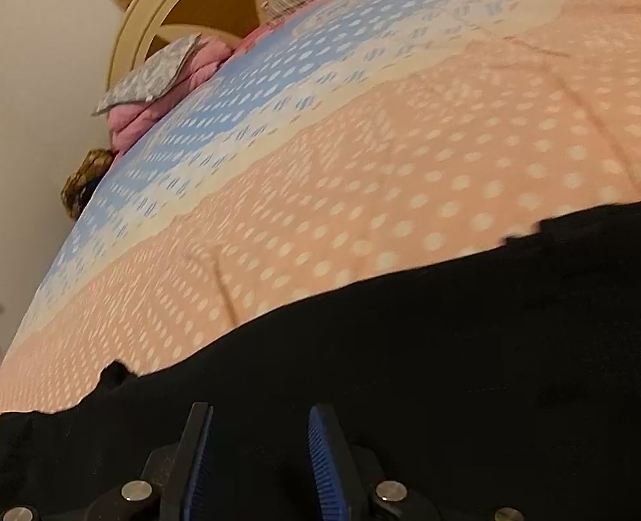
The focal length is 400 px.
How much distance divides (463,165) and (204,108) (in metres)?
0.860

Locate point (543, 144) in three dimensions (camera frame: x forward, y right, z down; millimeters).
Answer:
(168, 110, -59)

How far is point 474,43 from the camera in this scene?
0.323 meters

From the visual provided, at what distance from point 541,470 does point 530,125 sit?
0.543 feet

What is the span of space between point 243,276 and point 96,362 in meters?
0.233

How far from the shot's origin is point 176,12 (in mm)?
1505

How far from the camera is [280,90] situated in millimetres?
592

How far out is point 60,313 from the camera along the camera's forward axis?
56.4 centimetres

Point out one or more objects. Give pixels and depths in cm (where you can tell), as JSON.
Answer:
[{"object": "blue dotted band", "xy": [190, 123]}, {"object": "round cream headboard", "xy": [151, 12], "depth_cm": 148.8}, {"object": "black pants", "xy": [483, 357], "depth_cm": 11.5}, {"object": "pink blanket", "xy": [133, 123], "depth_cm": 136.0}, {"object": "peach polka-dot bedspread", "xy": [385, 175], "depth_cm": 22.6}]

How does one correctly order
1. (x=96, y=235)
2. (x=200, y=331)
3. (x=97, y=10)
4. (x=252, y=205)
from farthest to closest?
1. (x=97, y=10)
2. (x=96, y=235)
3. (x=252, y=205)
4. (x=200, y=331)

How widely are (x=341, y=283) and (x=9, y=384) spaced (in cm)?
67.2

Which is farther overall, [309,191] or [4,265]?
[4,265]

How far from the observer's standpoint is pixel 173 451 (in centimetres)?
8.3

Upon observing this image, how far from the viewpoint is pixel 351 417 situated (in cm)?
12.6

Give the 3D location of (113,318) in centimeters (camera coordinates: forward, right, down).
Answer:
(40.3, -23.0, 6.2)

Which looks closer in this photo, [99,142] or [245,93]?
[245,93]

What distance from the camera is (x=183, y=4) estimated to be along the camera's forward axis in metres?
1.482

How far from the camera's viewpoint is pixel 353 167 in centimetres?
25.7
